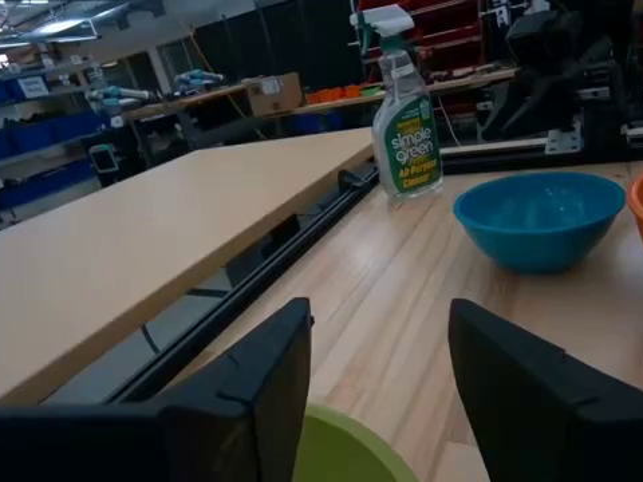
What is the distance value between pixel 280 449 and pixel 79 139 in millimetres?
5307

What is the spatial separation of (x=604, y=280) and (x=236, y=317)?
35.9 cm

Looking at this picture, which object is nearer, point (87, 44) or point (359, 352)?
point (359, 352)

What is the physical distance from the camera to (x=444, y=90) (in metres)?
2.58

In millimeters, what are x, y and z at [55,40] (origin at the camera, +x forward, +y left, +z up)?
(4972, 2917, 2205)

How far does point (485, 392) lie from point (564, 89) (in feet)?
1.54

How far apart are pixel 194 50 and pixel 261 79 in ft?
8.51

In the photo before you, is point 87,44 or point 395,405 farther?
point 87,44

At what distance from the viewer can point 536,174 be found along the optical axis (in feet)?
1.50

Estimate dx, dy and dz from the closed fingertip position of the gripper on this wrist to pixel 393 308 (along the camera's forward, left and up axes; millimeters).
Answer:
(303, -51, -45)

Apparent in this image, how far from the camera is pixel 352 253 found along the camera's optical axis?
0.54 metres

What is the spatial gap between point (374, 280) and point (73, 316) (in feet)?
1.08

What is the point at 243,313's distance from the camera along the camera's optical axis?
0.48 m

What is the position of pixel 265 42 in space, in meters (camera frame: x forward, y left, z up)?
(4.279, 0.534, 1.937)

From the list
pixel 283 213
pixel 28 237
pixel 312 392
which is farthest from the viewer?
pixel 28 237

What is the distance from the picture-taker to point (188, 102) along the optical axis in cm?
338.1

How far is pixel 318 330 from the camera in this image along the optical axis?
1.348 feet

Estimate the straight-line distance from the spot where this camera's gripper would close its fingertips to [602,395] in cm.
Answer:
5.5

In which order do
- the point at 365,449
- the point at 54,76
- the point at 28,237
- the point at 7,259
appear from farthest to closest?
the point at 54,76, the point at 28,237, the point at 7,259, the point at 365,449

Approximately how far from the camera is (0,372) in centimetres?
41.2

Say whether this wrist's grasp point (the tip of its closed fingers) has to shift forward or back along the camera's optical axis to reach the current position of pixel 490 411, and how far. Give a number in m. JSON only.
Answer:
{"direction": "back", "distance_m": 0.027}

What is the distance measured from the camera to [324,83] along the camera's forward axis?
400.0 centimetres

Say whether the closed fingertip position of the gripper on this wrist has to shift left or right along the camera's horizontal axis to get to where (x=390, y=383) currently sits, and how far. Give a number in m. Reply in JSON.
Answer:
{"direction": "right", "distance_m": 0.034}

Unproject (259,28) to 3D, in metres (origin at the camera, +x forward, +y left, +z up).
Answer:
(4.305, 0.602, 2.080)

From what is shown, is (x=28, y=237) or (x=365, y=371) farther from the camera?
(x=28, y=237)

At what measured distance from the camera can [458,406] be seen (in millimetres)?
285

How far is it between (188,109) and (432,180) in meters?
3.27
